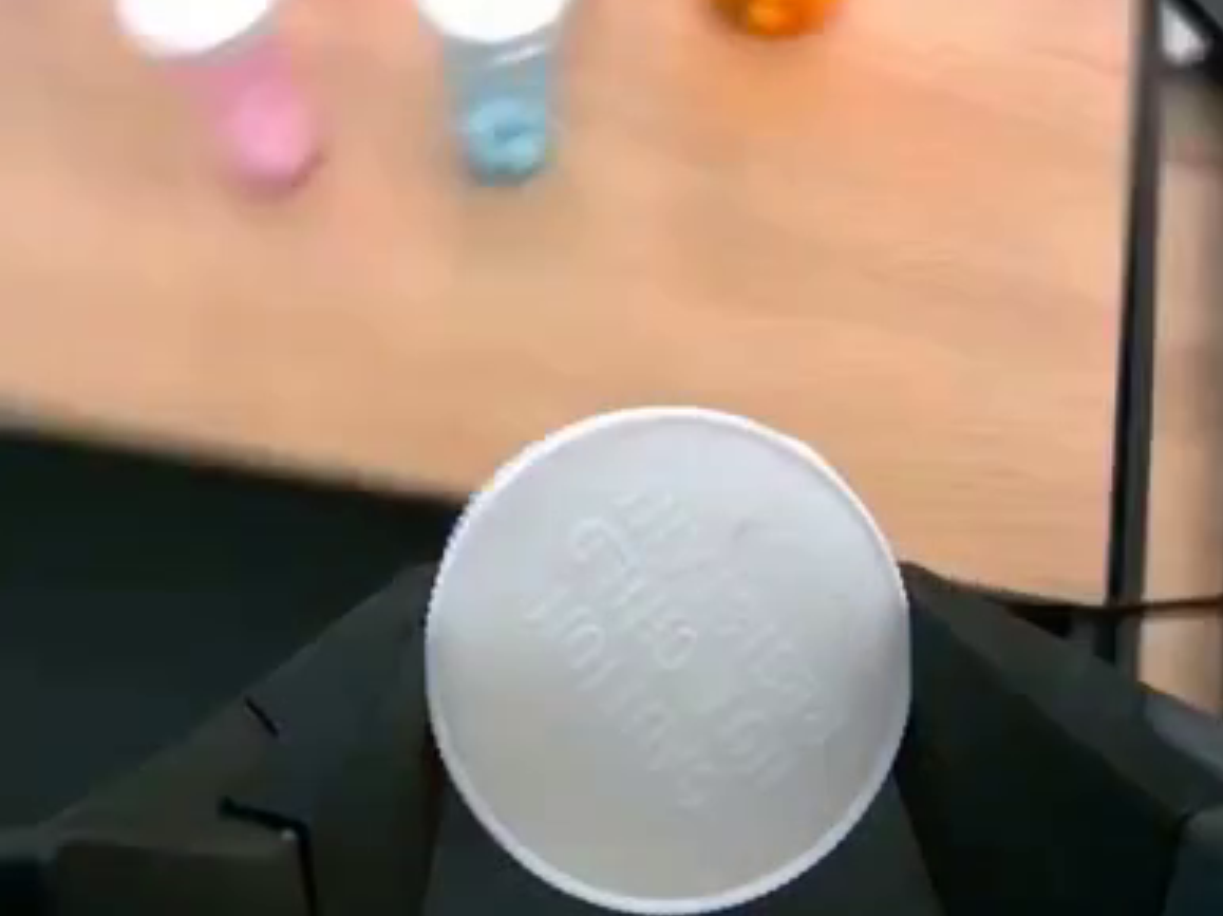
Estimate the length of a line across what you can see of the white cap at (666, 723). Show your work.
Physical size ≈ 4.5 cm
Opposite edges: (666, 410), (666, 914)
Size in pixels = 914 - 410 = 504 px
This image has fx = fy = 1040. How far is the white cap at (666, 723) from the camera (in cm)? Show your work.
Depth = focal length × physical size / size in pixels = 1040 × 4.5 / 504 = 9.3 cm
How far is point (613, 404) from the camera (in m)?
0.240
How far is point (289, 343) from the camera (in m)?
0.240
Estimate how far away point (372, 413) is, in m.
0.237
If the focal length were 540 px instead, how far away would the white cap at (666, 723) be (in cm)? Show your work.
Depth = focal length × physical size / size in pixels = 540 × 4.5 / 504 = 4.8 cm
